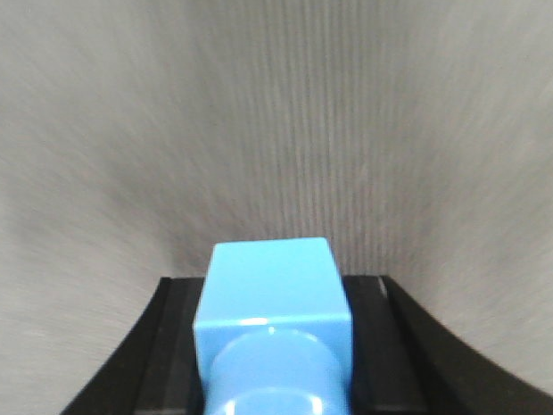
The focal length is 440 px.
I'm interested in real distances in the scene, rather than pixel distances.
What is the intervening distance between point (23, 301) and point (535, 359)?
6.73 inches

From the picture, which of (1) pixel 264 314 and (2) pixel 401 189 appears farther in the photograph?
(2) pixel 401 189

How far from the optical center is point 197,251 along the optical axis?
141 mm

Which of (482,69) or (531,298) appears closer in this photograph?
(482,69)

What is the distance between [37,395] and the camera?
162mm

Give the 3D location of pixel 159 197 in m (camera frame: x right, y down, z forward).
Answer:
(-0.036, -0.003, 0.135)

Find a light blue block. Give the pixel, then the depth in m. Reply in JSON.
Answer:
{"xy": [272, 303], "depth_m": 0.087}

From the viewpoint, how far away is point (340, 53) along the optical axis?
0.120 meters

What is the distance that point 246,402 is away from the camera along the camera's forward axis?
0.227 ft

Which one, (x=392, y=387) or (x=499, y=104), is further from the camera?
(x=499, y=104)

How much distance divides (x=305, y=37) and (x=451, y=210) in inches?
2.65

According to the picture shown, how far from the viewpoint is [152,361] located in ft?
0.271

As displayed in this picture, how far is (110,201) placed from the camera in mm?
136

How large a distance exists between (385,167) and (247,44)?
53 millimetres

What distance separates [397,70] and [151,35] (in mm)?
68

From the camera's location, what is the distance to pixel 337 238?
0.140m

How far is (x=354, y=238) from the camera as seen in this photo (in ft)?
0.458

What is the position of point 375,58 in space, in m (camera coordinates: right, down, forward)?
(0.027, -0.041, 0.121)
